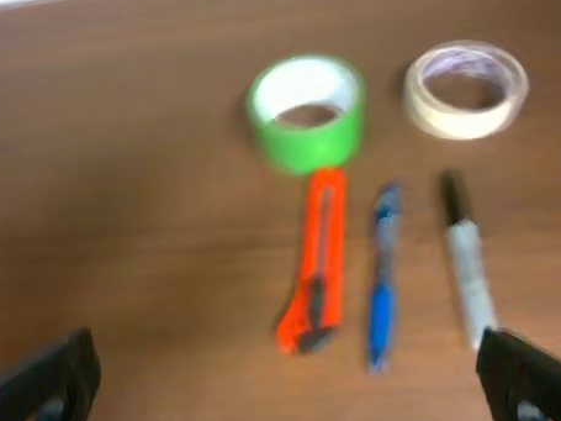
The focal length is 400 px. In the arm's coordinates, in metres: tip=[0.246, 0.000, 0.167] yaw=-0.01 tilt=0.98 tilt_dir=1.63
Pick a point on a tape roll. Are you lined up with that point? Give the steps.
Tape roll: at (312, 79)
Where the gripper would land if lowered straight down: (321, 408)
Error right in the picture ≈ 0.002 m
Error up in the picture ≈ 0.256 m
Picture right, in the arm's axes = (cos(yaw), sin(yaw)) = (cos(-0.01), sin(-0.01)) = (1.000, -0.010)
Picture up, in the arm's axes = (-sin(yaw), cos(yaw)) = (0.010, 1.000)
Move = error right × picture right + error up × picture up = 0.002 × (1.000, -0.010) + 0.256 × (0.010, 1.000) = (0.005, 0.256) m
New position = tip + move = (0.246, 0.000) + (0.005, 0.256) = (0.251, 0.256) m
Distance to move = √(0.005² + 0.256²) = 0.256 m
Lined up (within 0.02 m)? 0.256 ≥ 0.02, so no
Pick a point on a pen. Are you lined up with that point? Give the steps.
Pen: at (462, 229)
Where the gripper would land if lowered straight down: (321, 408)
Error right in the picture ≈ 0.109 m
Error up in the picture ≈ 0.118 m
Picture right, in the arm's axes = (cos(yaw), sin(yaw)) = (cos(-0.01), sin(-0.01)) = (1.000, -0.010)
Picture up, in the arm's axes = (-sin(yaw), cos(yaw)) = (0.010, 1.000)
Move = error right × picture right + error up × picture up = 0.109 × (1.000, -0.010) + 0.118 × (0.010, 1.000) = (0.110, 0.117) m
New position = tip + move = (0.246, 0.000) + (0.110, 0.117) = (0.356, 0.117) m
Distance to move = √(0.110² + 0.117²) = 0.161 m
Lined up (within 0.02 m)? 0.161 ≥ 0.02, so no
